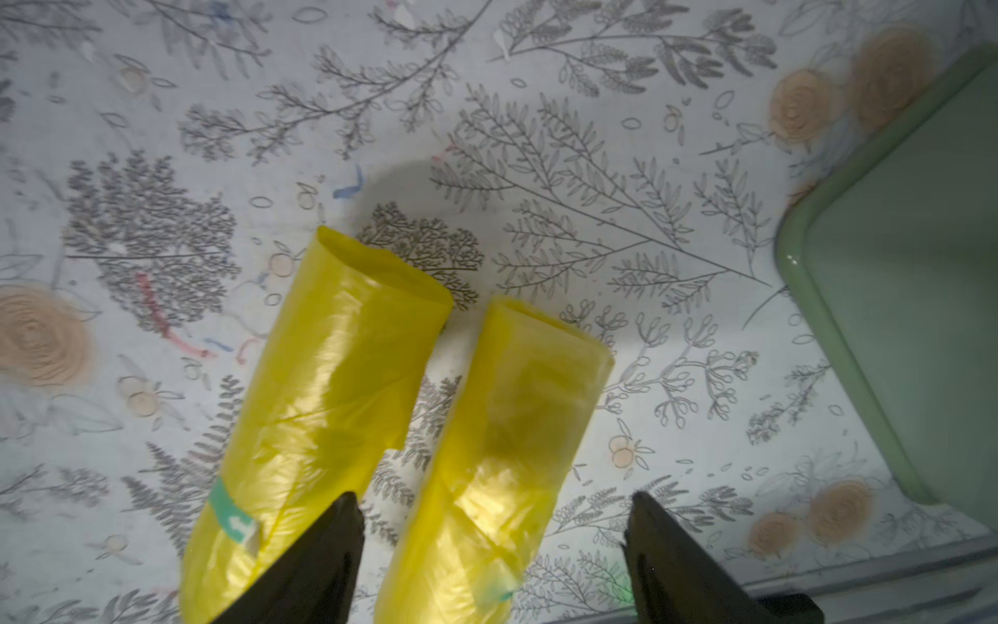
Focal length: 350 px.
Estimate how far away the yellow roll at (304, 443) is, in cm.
10.9
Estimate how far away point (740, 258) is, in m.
0.16
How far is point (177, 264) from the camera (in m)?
0.13
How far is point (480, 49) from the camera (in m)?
0.13
